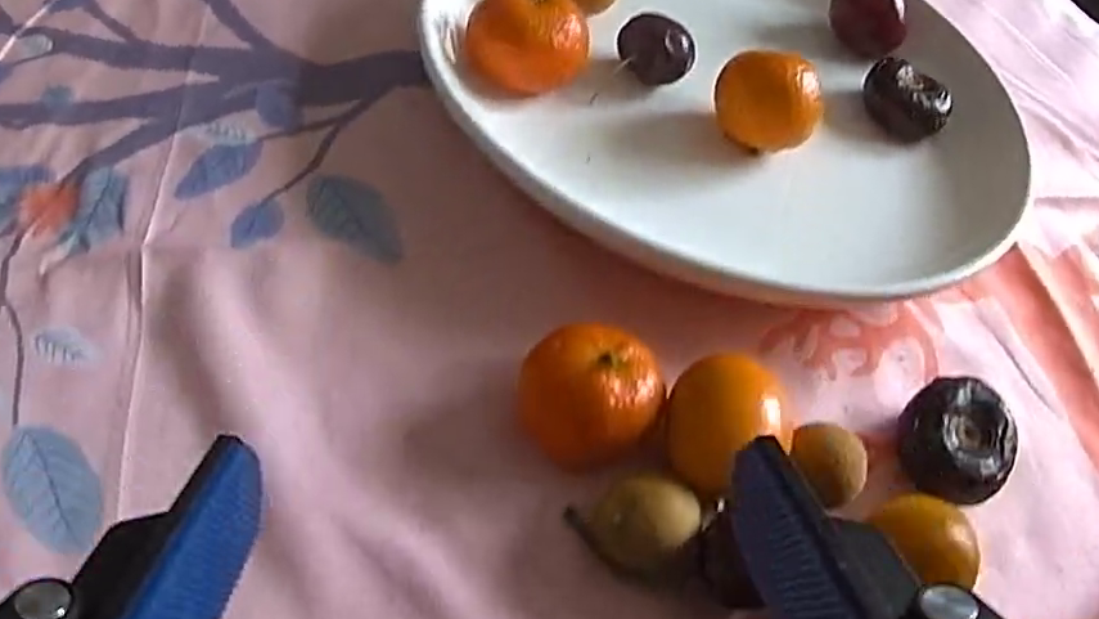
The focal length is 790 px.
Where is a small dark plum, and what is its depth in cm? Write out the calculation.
Position in the image: (654, 49)
Edge pixels: (628, 20), (684, 77)
Size in pixels = √((684 − 628)² + (77 − 20)²) = 80 px
Real size ≈ 3.1 cm
Depth = focal length × real size ÷ size in pixels = 790 × 3.1 ÷ 80 = 30.6 cm
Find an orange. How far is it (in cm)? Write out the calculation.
Position in the image: (526, 40)
Edge pixels: (467, 21), (587, 62)
Size in pixels = √((587 − 467)² + (62 − 21)²) = 127 px
Real size ≈ 4.6 cm
Depth = focal length × real size ÷ size in pixels = 790 × 4.6 ÷ 127 = 28.6 cm
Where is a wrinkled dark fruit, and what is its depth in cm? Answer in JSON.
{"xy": [959, 439], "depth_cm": 19.3}
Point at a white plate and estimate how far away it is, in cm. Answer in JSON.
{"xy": [815, 246], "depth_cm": 25.7}
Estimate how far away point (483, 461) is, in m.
0.201
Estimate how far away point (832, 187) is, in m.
0.277
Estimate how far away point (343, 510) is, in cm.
18.8
